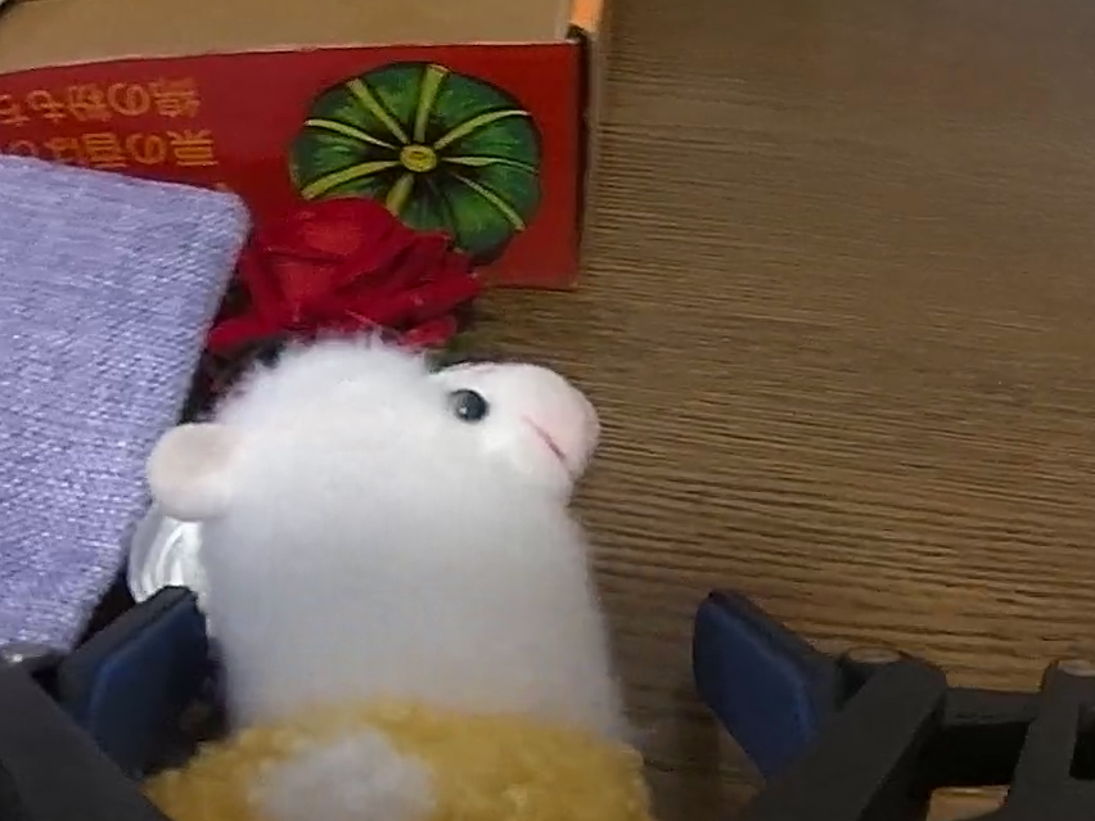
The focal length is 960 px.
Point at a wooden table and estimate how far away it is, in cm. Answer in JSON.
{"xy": [968, 287], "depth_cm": 23.2}
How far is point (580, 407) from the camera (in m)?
0.133
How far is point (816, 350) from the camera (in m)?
0.221
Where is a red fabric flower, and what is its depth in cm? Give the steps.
Location: (357, 274)
Opposite edges: (217, 314), (460, 253)
Span in the image = √((460 - 217)² + (314 - 253)²) = 251 px
Real span ≈ 5.5 cm
Depth = focal length × real span / span in the image = 960 × 5.5 / 251 = 21.0 cm
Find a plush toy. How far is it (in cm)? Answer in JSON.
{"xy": [409, 544], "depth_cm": 11.2}
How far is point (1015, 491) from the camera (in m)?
0.186
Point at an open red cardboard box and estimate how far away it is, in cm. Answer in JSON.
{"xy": [145, 132], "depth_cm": 21.9}
